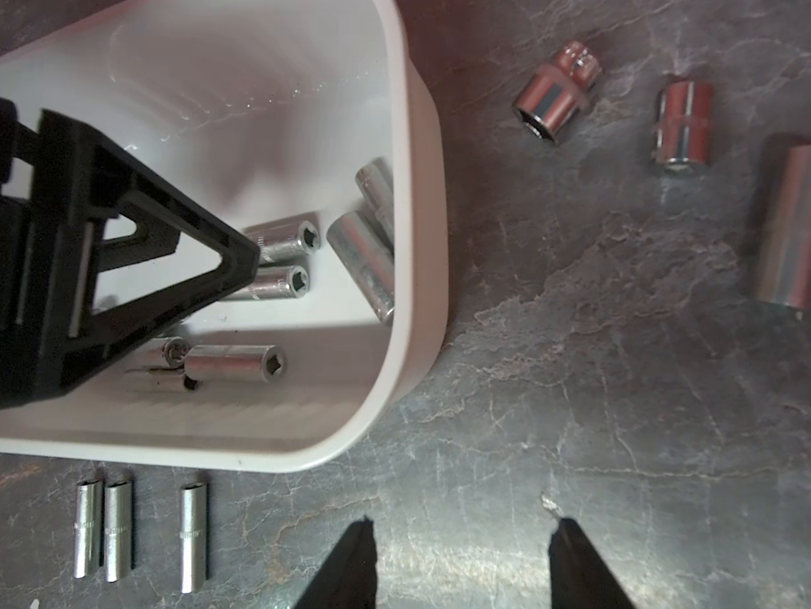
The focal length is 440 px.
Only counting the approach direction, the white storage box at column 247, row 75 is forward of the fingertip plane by 16.5cm.
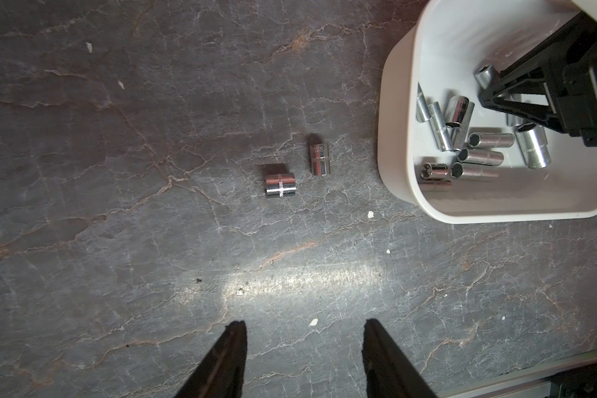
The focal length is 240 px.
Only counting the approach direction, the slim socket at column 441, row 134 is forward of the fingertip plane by 18.0cm.
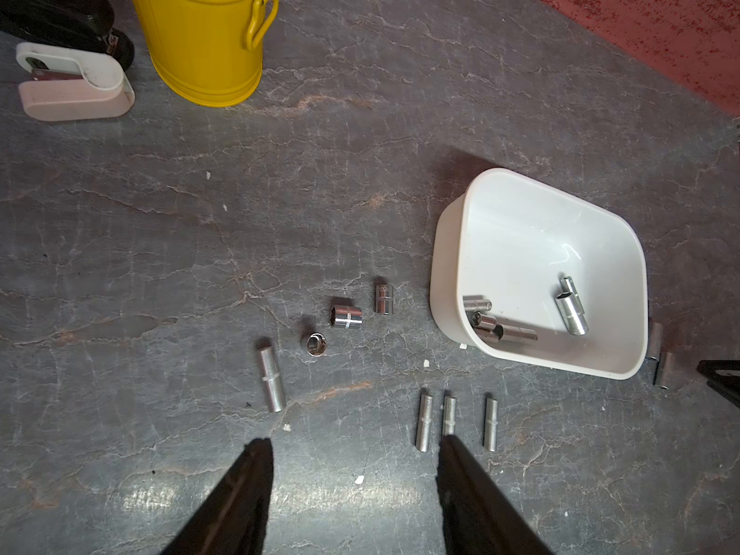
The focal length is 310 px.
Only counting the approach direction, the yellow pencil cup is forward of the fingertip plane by 19.1cm.
